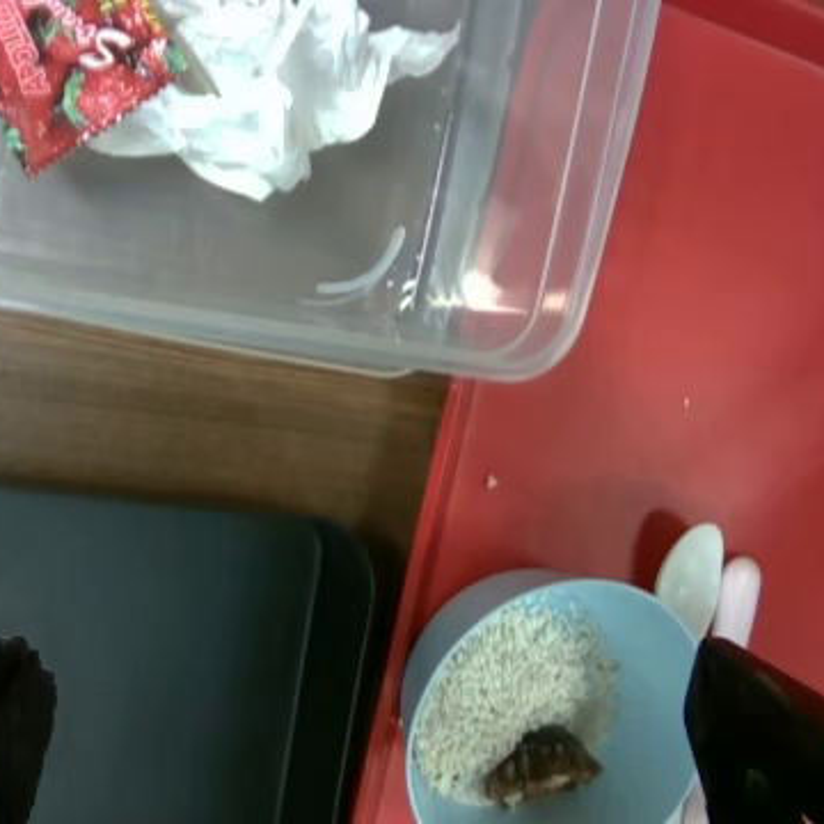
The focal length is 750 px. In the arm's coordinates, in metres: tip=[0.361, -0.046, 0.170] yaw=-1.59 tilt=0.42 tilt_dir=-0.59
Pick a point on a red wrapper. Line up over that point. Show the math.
Red wrapper: pixel (76, 58)
Where the gripper would land: (250, 456)
Offset right in the image: about -0.051 m
Offset up in the image: about 0.120 m
Image right, in the arm's axes = (cos(yaw), sin(yaw)) = (cos(-1.59), sin(-1.59)) = (-0.019, -1.000)
Image up, in the arm's axes = (-sin(yaw), cos(yaw)) = (1.000, -0.019)
Move = offset right * image right + offset up * image up = -0.051 * (-0.019, -1.000) + 0.120 * (1.000, -0.019) = (0.121, 0.049) m
Target = tip + move = (0.361, -0.046) + (0.121, 0.049) = (0.482, 0.003) m
Distance to move = sqrt(0.121^2 + 0.049^2) = 0.131 m
Lined up to begin with (within 0.02 m)? 0.131 >= 0.02, so no
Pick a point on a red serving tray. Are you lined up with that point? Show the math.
Red serving tray: pixel (804, 392)
Where the gripper would land: (250, 456)
Offset right in the image: about 0.239 m
Offset up in the image: about 0.022 m
Image right, in the arm's axes = (cos(yaw), sin(yaw)) = (cos(-1.59), sin(-1.59)) = (-0.019, -1.000)
Image up, in the arm's axes = (-sin(yaw), cos(yaw)) = (1.000, -0.019)
Move = offset right * image right + offset up * image up = 0.239 * (-0.019, -1.000) + 0.022 * (1.000, -0.019) = (0.017, -0.239) m
Target = tip + move = (0.361, -0.046) + (0.017, -0.239) = (0.378, -0.285) m
Distance to move = sqrt(0.017^2 + (-0.239)^2) = 0.240 m
Lined up (within 0.02 m)? 0.240 >= 0.02, so no
